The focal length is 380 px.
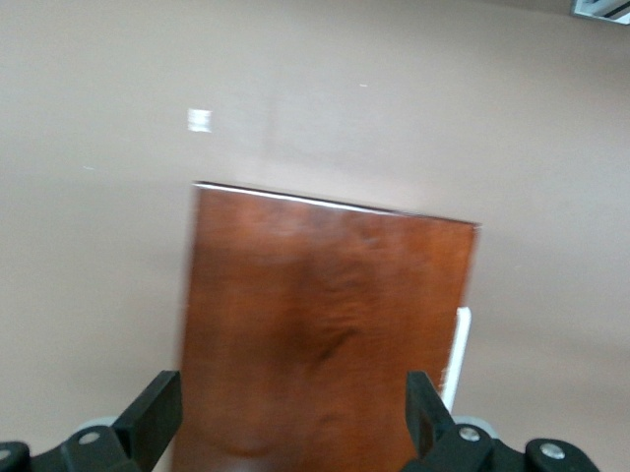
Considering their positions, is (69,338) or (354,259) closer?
(354,259)

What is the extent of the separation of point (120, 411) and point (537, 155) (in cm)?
73.1

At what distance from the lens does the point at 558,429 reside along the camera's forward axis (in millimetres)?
619

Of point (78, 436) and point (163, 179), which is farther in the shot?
point (163, 179)

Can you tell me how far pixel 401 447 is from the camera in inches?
14.73

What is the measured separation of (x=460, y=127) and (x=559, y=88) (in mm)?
154

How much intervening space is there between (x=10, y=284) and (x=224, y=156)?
0.357m

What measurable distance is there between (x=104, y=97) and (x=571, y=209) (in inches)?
27.02

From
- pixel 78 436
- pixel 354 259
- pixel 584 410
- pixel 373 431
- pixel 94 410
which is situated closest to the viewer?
pixel 78 436

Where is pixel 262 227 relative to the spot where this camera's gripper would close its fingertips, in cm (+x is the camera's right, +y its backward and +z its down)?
(-3.9, -17.3, -7.3)

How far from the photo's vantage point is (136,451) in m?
0.116

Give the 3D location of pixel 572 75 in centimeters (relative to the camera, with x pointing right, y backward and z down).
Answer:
(36.3, -54.0, -23.6)

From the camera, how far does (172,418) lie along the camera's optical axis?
14.4 cm

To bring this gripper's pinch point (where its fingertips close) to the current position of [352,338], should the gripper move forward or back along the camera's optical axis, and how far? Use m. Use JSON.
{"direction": "forward", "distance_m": 0.191}

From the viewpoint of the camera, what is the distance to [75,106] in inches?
20.05

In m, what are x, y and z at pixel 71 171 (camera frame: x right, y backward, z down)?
(-0.340, -0.521, -0.095)

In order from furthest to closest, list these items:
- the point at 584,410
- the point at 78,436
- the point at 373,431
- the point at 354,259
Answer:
the point at 584,410, the point at 373,431, the point at 354,259, the point at 78,436

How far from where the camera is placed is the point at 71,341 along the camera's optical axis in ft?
1.821

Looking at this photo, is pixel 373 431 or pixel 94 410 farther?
pixel 94 410

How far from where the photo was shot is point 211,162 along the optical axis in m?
0.530

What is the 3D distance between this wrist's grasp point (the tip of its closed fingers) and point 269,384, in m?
0.210

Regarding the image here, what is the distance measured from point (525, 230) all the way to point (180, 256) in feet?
1.672

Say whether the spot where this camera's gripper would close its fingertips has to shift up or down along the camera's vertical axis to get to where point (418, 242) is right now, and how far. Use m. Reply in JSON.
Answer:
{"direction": "up", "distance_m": 0.060}

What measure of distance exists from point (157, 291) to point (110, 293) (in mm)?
66

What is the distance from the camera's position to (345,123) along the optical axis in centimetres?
53.3

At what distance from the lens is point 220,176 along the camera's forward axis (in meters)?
0.534

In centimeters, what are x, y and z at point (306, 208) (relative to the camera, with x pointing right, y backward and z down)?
(-1.0, -33.7, -2.8)
